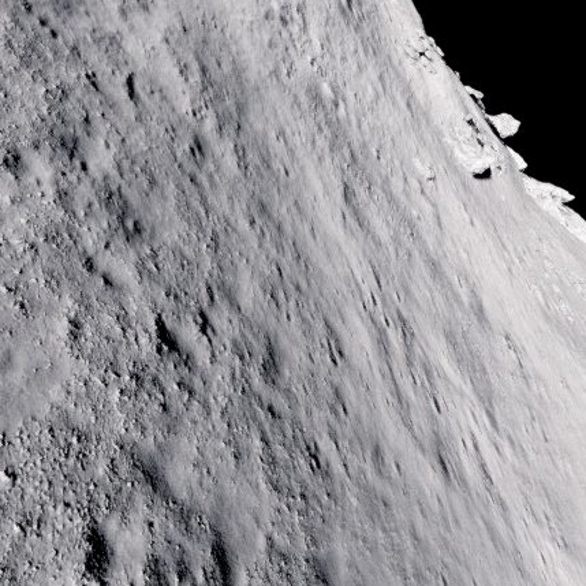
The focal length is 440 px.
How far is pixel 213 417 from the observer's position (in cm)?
806

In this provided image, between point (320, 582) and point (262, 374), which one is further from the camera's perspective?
point (262, 374)

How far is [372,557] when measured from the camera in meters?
9.62

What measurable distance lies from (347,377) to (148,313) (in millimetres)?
6276

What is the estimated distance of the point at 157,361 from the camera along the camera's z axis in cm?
770

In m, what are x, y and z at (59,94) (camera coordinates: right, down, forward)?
(-4.41, -3.81, 8.67)

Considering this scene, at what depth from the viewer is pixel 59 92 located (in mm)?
8698

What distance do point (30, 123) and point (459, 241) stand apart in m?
24.6

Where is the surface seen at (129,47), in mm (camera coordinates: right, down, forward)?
(-4071, -6218, 11149)

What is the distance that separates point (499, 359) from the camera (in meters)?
22.4

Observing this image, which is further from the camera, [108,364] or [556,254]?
[556,254]

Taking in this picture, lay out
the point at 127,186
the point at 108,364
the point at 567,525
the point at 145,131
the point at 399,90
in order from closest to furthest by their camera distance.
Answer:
the point at 108,364 < the point at 127,186 < the point at 145,131 < the point at 567,525 < the point at 399,90

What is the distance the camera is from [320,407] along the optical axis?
35.0ft

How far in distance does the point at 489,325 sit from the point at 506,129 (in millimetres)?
38296

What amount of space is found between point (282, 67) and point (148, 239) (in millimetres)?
13622

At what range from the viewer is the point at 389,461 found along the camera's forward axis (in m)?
12.0

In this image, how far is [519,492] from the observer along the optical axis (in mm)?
17615

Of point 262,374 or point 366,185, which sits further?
point 366,185

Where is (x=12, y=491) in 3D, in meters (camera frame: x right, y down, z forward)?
(-3.10, 2.20, 5.43)

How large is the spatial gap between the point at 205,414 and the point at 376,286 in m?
10.5

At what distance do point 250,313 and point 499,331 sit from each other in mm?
19057

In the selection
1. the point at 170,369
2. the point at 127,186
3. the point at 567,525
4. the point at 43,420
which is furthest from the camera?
the point at 567,525

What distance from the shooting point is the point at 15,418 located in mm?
5766
